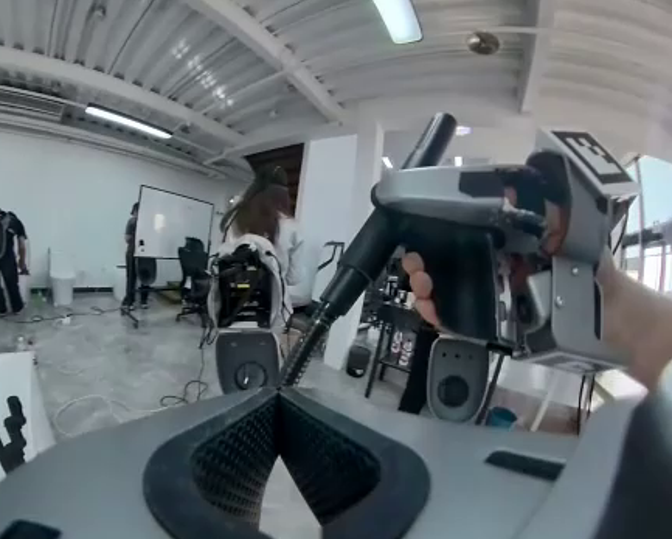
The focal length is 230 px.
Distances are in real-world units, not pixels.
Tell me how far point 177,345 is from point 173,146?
351.5 centimetres

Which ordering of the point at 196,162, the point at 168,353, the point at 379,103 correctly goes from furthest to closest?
1. the point at 196,162
2. the point at 379,103
3. the point at 168,353

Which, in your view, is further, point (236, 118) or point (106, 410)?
point (236, 118)

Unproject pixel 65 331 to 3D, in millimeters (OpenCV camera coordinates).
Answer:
(-2639, 636, 1326)

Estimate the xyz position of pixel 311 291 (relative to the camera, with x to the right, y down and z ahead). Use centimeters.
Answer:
(-32.0, 28.6, 308.9)

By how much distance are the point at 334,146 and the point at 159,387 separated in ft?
10.21

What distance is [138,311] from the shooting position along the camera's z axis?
7.921 feet

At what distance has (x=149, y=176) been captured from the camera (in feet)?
10.13

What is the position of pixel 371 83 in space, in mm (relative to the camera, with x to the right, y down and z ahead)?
(421, -1734, 1944)

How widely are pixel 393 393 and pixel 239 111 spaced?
11.749 feet

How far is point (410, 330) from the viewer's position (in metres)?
1.73

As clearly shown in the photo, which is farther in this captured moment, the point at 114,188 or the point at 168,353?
the point at 114,188

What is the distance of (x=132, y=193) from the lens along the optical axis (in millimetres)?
2871

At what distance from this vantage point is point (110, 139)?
2174 millimetres

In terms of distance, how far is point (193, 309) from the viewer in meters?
2.78

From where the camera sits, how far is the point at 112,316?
2.02 metres

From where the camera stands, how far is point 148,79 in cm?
159.5

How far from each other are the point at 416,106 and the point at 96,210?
446.8 cm

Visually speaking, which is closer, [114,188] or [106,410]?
[106,410]

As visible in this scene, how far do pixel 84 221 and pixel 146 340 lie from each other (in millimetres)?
2414

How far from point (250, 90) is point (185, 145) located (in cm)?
204.6

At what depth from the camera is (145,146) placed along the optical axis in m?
2.77

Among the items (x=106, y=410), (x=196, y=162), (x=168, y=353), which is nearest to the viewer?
(x=106, y=410)
